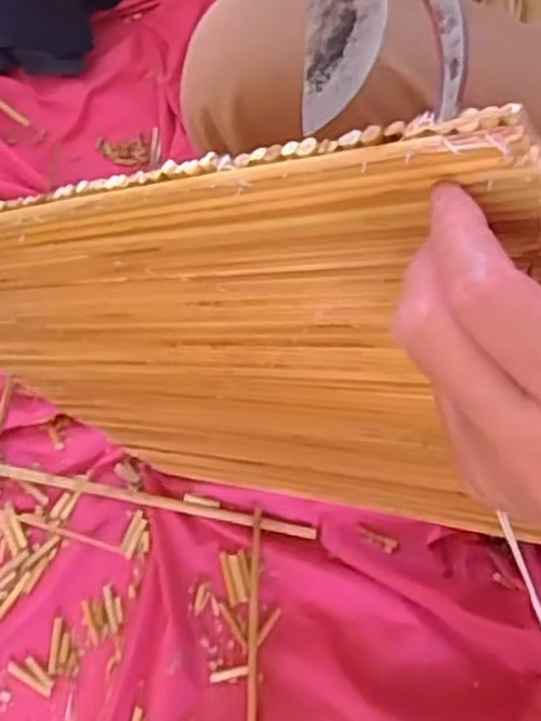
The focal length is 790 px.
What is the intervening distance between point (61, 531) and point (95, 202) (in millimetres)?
436

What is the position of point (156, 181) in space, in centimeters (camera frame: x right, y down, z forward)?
(-4.2, -6.8, 28.4)

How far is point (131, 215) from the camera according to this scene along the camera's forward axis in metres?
0.303

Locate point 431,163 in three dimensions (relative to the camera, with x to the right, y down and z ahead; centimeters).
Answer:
(4.7, -5.8, 22.6)

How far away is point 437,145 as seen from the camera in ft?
0.724

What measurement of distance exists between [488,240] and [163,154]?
0.624 meters

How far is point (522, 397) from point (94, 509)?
52.9 cm

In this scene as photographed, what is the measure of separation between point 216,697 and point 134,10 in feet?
2.160

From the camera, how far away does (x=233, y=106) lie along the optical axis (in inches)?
12.86

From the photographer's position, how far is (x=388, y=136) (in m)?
0.231

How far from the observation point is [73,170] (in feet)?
2.594

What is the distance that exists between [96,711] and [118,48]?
605 mm

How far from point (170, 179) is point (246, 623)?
467 millimetres

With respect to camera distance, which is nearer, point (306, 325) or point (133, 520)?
point (306, 325)

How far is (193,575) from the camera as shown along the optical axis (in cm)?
68.0

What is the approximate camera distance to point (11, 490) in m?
0.688

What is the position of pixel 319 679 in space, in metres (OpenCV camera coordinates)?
(0.032, 0.217, 0.648)

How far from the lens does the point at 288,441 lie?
1.682ft

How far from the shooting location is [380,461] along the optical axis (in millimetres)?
484
